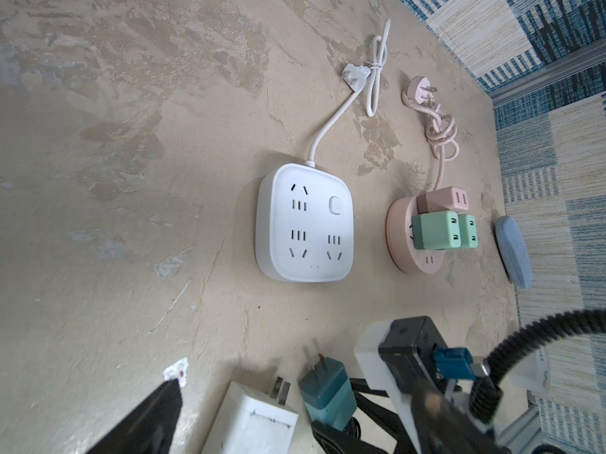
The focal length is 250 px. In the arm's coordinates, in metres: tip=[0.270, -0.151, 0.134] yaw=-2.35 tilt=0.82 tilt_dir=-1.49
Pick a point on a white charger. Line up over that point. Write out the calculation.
White charger: at (251, 420)
Going straight down, the gripper lands at: (200, 308)
Error right in the image ~ 0.026 m
Error up in the image ~ -0.068 m
Image right, in the arm's axes = (cos(yaw), sin(yaw)) = (cos(-2.35), sin(-2.35)) = (-0.703, -0.711)
Image up, in the arm's axes = (-sin(yaw), cos(yaw)) = (0.711, -0.703)
Move = error right * image right + error up * image up = 0.026 * (-0.703, -0.711) + (-0.068) * (0.711, -0.703) = (-0.067, 0.029) m
Goal = tip + move = (0.270, -0.151) + (-0.067, 0.029) = (0.203, -0.122) m
Length of the move = sqrt((-0.067)**2 + 0.029**2) = 0.073 m
Lined up to begin with (within 0.02 m)? 0.073 >= 0.02, so no
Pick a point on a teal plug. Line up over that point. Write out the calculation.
Teal plug: at (327, 389)
Going straight down, the gripper lands at: (200, 308)
Error right in the image ~ 0.100 m
Error up in the image ~ -0.070 m
Image right, in the arm's axes = (cos(yaw), sin(yaw)) = (cos(-2.35), sin(-2.35)) = (-0.703, -0.711)
Image up, in the arm's axes = (-sin(yaw), cos(yaw)) = (0.711, -0.703)
Move = error right * image right + error up * image up = 0.100 * (-0.703, -0.711) + (-0.070) * (0.711, -0.703) = (-0.120, -0.022) m
Goal = tip + move = (0.270, -0.151) + (-0.120, -0.022) = (0.150, -0.173) m
Length of the move = sqrt((-0.120)**2 + (-0.022)**2) = 0.122 m
Lined up to begin with (within 0.02 m)? 0.122 >= 0.02, so no
